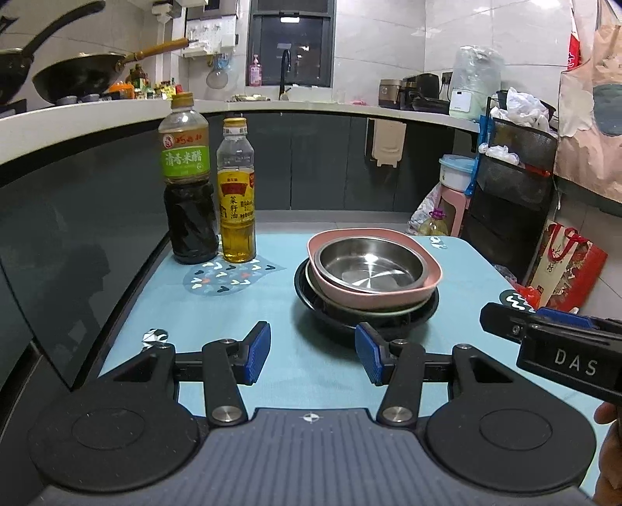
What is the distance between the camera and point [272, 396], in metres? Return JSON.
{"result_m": 0.242}
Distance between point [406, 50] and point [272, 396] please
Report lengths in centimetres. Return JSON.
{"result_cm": 245.5}
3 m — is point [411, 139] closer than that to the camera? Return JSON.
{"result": true}
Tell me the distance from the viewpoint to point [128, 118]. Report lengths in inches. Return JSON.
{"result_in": 16.6}
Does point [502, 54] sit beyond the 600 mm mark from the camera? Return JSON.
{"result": true}
